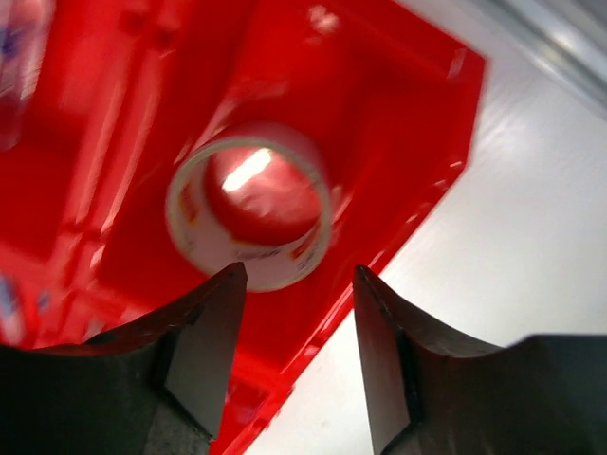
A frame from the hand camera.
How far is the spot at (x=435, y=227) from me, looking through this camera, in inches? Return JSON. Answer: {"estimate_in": 9.3}
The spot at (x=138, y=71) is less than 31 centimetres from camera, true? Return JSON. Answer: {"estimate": true}
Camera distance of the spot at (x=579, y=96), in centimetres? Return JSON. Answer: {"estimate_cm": 20.1}
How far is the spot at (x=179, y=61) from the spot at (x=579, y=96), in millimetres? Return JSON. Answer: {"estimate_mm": 205}
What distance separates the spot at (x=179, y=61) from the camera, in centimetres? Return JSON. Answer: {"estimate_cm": 13.3}
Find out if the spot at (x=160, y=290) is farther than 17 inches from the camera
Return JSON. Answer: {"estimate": false}
